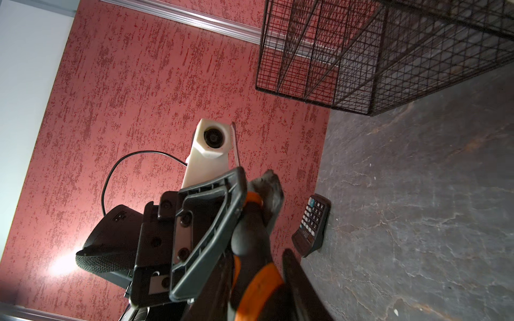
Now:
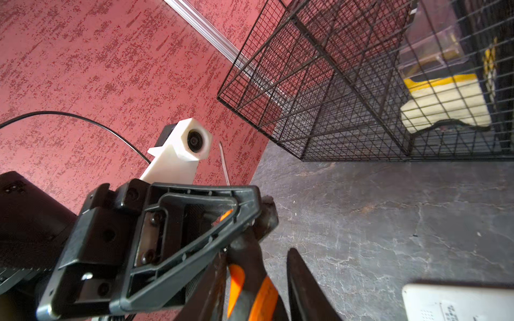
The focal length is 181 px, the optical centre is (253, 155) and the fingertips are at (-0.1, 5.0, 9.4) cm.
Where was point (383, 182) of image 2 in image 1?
[495, 99]
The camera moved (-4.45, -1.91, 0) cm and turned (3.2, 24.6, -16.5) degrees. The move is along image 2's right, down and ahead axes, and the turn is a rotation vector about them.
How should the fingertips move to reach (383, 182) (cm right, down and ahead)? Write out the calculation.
Same point in image 1: (495, 99)
Lens distortion: small
Corrected for the turn = (495, 99) rotated by (-3.2, -24.6, 16.5) degrees = (354, 165)
Parallax in x = 354 - 383 = -29 px
Pixels from centre = 354 - 253 = 101 px
Depth = (focal length × move right - pixels from centre × move ahead) / parallax = (181 × (-4.45) - 101 × 0) / (-29) = (-805.45 - 0) / (-29) = -805.45 / (-29) = 27.8 cm
Right of the camera ≈ 20.0 cm
Down from the camera ≈ 3.8 cm
From the fingertips = (right, down, depth) - fingertips = (20.0, 3.8, 27.8) - (-0.1, 5.0, 9.4) = (20.1, -1.2, 18.4) cm
Between the fingers? no
